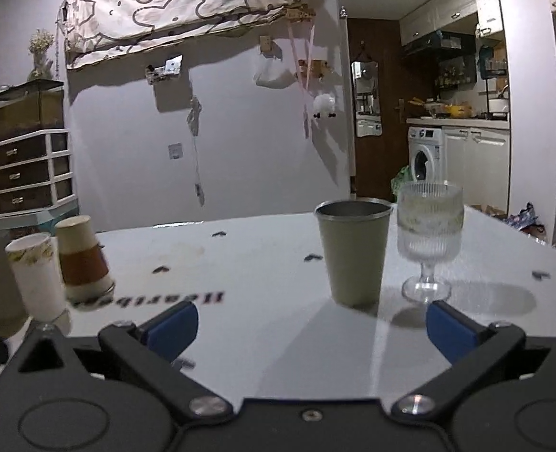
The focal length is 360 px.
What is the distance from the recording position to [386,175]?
135.77 inches

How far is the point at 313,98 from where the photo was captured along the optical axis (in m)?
1.262

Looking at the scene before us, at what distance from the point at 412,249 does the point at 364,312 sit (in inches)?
3.31

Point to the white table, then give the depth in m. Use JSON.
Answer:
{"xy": [259, 343], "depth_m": 0.330}

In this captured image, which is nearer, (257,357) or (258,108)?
(257,357)

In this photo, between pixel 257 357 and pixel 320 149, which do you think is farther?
pixel 320 149

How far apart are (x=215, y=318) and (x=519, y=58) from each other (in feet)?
6.577

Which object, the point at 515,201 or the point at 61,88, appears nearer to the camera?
the point at 61,88

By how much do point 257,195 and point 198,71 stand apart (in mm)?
536

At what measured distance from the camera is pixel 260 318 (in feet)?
1.232

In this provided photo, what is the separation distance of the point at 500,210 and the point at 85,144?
2278 mm

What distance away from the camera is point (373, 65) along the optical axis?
3.181 meters

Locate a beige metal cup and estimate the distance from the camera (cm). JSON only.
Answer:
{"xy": [352, 250], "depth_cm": 35.3}

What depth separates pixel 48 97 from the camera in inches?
43.64

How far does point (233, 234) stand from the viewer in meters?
0.672

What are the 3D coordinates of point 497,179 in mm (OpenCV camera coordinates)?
(1356, -288, 1897)

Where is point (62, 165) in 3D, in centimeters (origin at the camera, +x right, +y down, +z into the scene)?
(-87.4, -23.3, 122.5)

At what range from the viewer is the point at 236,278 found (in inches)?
18.97

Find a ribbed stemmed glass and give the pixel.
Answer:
(429, 240)

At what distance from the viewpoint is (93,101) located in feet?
4.083
